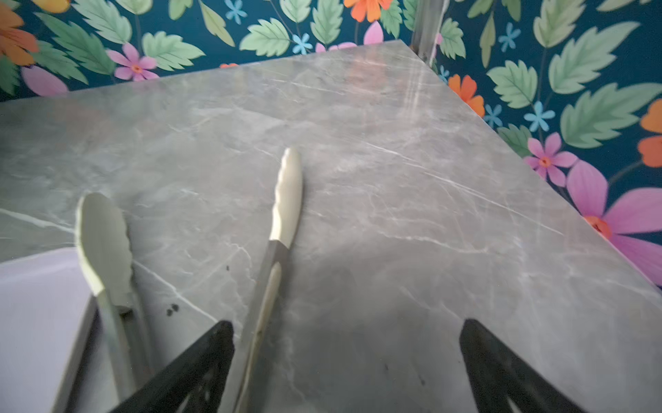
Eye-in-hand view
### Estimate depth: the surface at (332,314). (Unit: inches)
6.1 inches

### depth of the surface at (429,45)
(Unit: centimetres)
42.4 centimetres

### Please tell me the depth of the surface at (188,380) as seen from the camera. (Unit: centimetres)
6.8 centimetres

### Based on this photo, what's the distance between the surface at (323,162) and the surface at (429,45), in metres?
0.341 metres

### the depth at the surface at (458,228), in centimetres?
19.2 centimetres

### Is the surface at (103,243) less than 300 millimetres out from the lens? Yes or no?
yes

